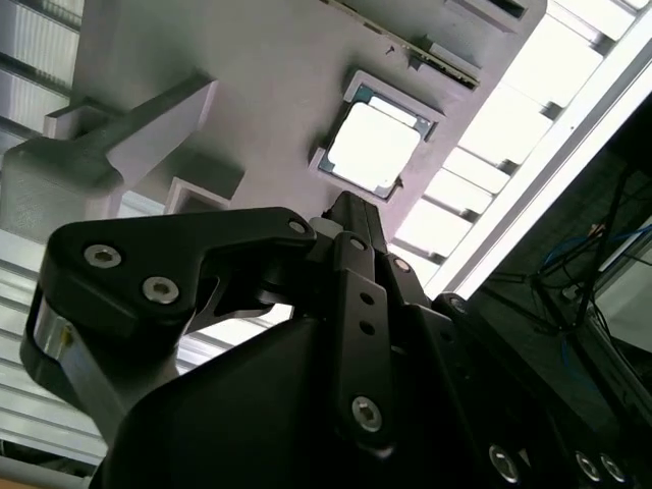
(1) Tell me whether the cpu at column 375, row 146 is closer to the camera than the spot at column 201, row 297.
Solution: No
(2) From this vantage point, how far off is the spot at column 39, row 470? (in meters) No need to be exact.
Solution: 0.79
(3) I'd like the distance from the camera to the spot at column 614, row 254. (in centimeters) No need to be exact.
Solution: 97
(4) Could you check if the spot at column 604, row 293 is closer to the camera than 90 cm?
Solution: No
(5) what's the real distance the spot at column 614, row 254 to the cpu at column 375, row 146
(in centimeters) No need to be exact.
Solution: 101
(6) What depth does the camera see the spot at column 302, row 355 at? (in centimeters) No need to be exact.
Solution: 8
